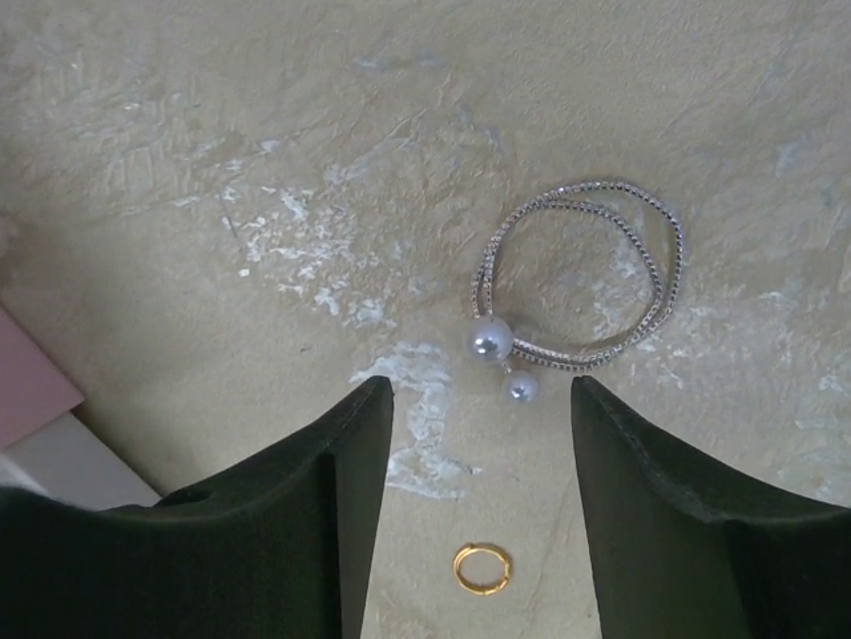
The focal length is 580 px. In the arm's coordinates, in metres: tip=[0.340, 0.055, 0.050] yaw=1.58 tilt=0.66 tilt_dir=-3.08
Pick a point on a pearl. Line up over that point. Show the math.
Pearl: pixel (489, 332)
Where the gripper would land: (486, 351)
Gap right in the picture ≈ 0.001 m
Gap up in the picture ≈ 0.006 m
Picture right, in the arm's axes = (cos(yaw), sin(yaw)) = (cos(1.58), sin(1.58)) = (-0.009, 1.000)
Picture up, in the arm's axes = (-sin(yaw), cos(yaw)) = (-1.000, -0.009)
Move = gap right · picture right + gap up · picture up = 0.001 · (-0.009, 1.000) + 0.006 · (-1.000, -0.009) = (-0.006, 0.001) m
Goal = tip + move = (0.340, 0.055) + (-0.006, 0.001) = (0.334, 0.056) m
Distance to move = √((-0.006)² + 0.001²) = 0.006 m
Lined up to begin with (within 0.02 m)? 0.006 < 0.02, so yes
